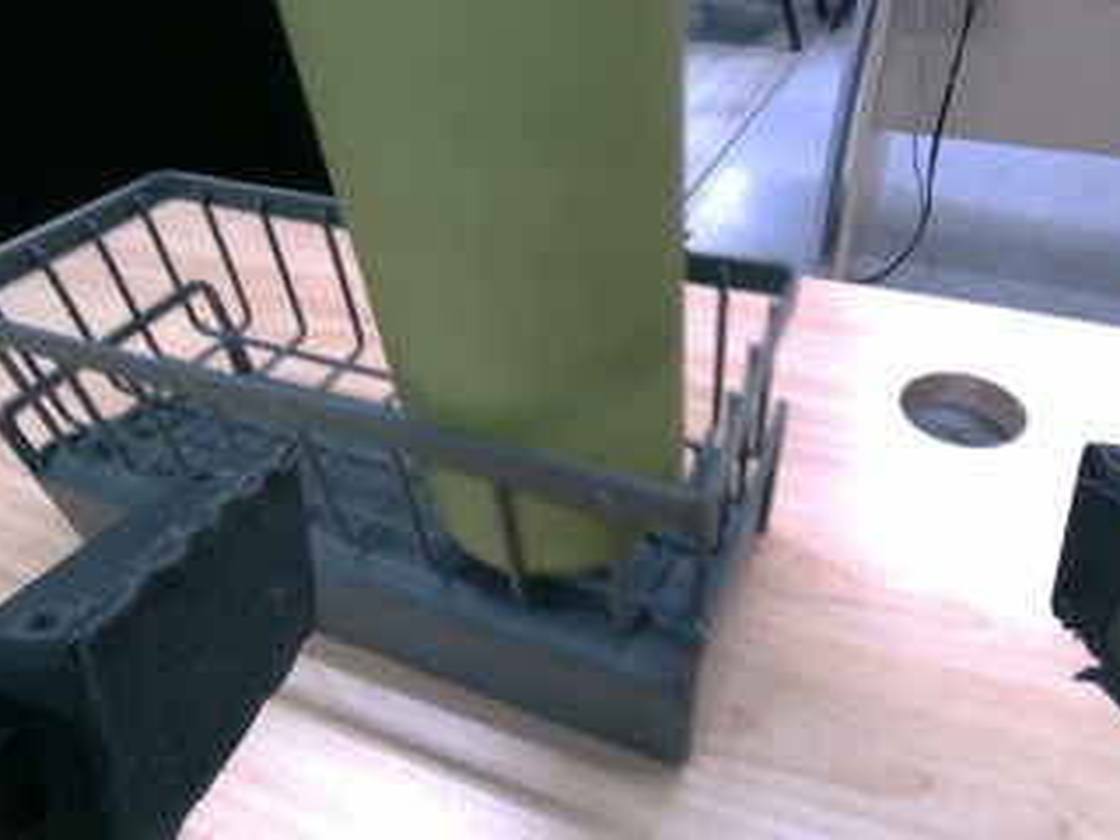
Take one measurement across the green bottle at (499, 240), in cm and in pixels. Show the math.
Real span ≈ 6.3 cm
Opposite edges: (353, 242), (679, 239)
Apparent span = √((679 − 353)² + (242 − 239)²) = 326 px
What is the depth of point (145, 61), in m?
1.015
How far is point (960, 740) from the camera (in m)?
0.207
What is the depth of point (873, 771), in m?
0.201
